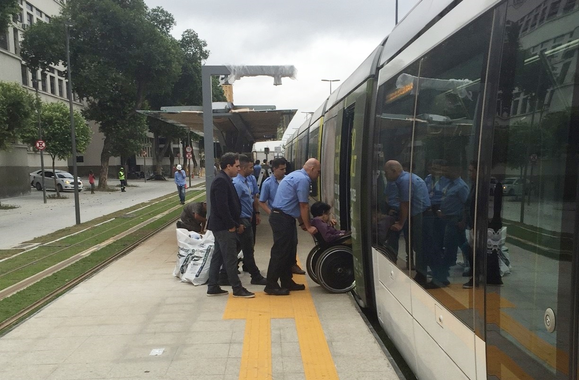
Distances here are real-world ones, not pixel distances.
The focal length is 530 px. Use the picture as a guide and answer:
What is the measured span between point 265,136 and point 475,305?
71.8 ft

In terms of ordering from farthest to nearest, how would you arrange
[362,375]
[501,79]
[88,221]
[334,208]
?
1. [88,221]
2. [334,208]
3. [362,375]
4. [501,79]

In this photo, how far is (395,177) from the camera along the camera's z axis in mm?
4195

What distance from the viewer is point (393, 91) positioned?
447 centimetres

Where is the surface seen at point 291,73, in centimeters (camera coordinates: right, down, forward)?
(4, -221, 1013)

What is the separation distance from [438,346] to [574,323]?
137cm

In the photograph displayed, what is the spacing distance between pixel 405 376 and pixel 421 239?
1.76m

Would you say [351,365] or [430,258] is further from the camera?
[351,365]

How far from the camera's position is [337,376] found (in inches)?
166

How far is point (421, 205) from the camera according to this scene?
3.51 m

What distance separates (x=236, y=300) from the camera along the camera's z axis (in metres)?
6.68

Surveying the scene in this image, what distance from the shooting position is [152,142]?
7375cm

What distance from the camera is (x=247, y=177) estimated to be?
8430mm

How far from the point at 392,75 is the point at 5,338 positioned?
452cm

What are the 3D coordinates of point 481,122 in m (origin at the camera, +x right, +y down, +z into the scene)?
(0.90, -0.32, 2.51)

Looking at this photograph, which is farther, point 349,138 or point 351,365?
point 349,138

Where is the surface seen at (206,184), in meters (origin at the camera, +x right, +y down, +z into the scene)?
(-1.54, -0.11, 9.91)

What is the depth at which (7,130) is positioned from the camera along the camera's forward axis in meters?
20.9

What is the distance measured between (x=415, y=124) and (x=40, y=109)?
30342 mm

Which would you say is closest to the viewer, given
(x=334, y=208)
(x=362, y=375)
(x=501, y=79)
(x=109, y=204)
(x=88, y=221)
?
(x=501, y=79)

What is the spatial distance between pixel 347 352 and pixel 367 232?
1.18 meters

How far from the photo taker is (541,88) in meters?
2.05

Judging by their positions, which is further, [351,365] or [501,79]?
[351,365]
